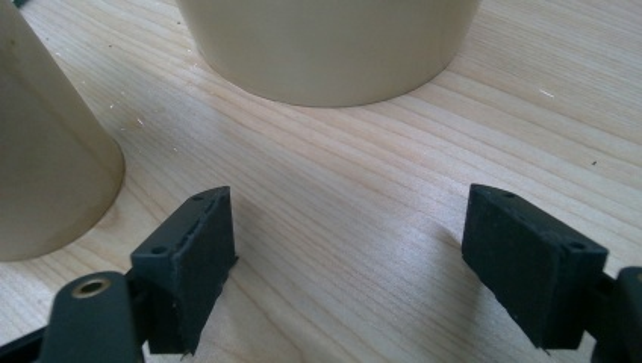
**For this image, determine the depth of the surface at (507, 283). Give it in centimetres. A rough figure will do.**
7 cm.

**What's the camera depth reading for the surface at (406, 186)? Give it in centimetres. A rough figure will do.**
12 cm.

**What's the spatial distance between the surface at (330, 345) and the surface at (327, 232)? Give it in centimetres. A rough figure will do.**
3 cm.

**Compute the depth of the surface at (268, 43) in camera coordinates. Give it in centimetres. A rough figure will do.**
11 cm.

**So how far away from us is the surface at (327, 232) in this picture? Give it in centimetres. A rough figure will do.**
11 cm.

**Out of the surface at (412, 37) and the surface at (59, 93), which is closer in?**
The surface at (59, 93).

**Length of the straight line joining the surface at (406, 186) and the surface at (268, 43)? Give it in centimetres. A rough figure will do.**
7 cm.

